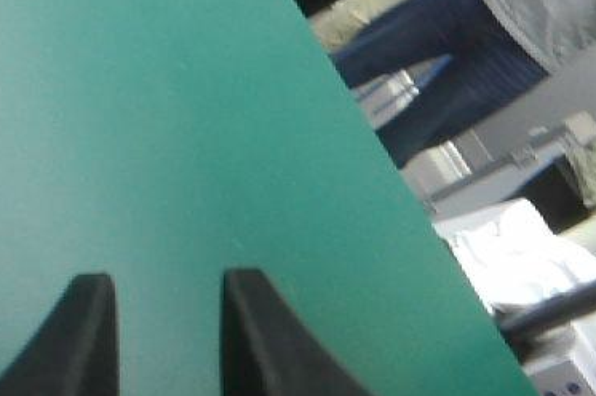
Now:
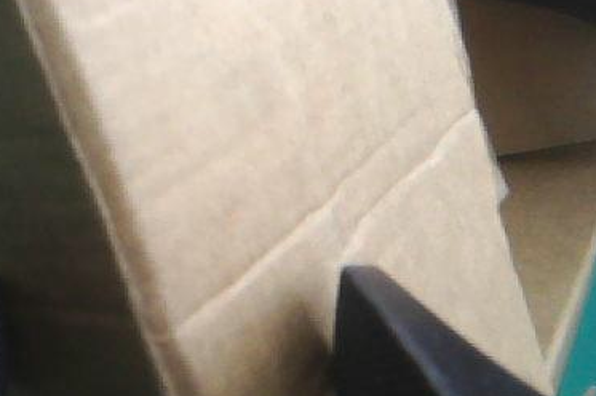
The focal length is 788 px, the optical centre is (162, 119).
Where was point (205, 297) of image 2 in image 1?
out of view
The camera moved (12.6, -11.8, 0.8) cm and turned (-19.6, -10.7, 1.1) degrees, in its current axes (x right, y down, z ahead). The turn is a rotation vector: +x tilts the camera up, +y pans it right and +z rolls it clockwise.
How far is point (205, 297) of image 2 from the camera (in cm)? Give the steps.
In image 1: out of view, so can't triangulate
Depth ≈ 10.6 cm
